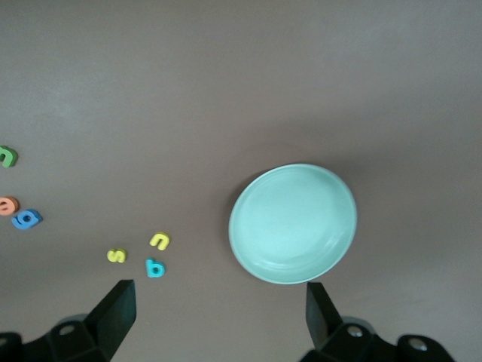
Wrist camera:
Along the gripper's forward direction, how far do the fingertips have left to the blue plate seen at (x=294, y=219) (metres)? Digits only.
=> 0.300
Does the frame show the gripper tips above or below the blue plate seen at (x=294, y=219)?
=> below
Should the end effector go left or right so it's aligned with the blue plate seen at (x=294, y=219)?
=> right
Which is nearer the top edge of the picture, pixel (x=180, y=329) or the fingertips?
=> the fingertips
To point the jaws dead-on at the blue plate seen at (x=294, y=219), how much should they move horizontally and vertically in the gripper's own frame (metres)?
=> right 0.096, down 0.034
